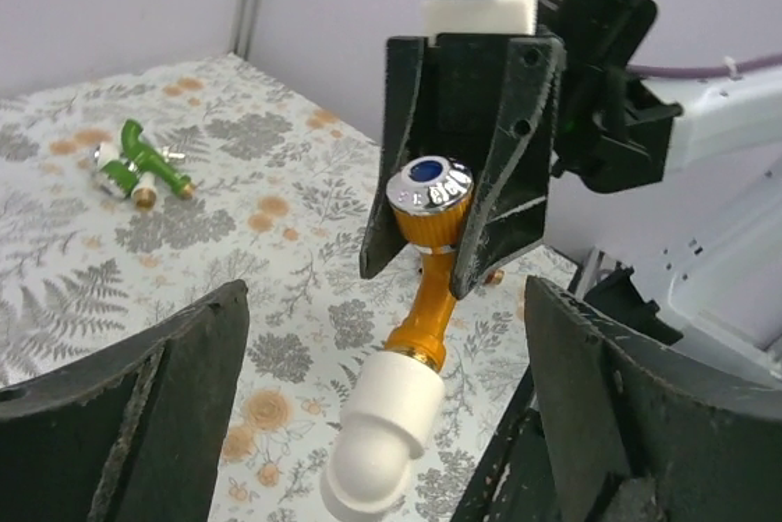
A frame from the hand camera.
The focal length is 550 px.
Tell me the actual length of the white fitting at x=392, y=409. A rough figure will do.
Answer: 66 millimetres
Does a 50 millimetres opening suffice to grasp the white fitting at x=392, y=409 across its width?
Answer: yes
